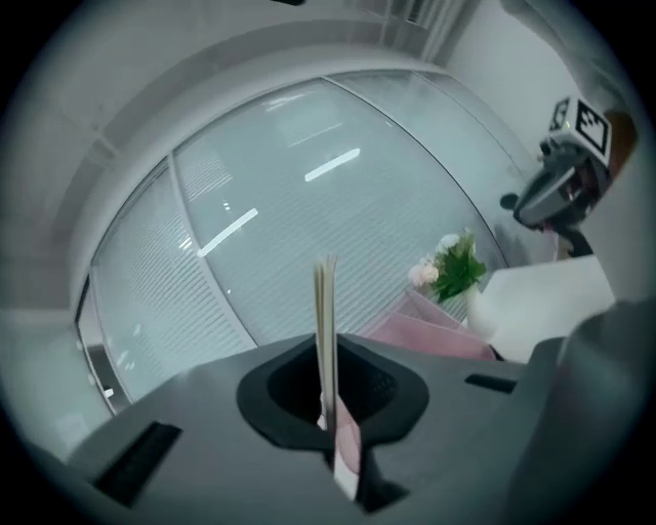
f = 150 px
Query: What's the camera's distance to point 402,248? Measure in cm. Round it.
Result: 52 cm, roughly.
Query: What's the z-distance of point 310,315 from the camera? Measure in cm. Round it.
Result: Approximately 47 cm.
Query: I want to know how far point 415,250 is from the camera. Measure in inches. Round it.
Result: Roughly 21 in.
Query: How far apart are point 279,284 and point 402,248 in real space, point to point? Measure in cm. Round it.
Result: About 44 cm apart.
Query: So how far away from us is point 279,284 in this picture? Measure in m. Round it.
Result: The depth is 0.48 m.
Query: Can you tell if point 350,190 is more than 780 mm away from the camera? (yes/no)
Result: no
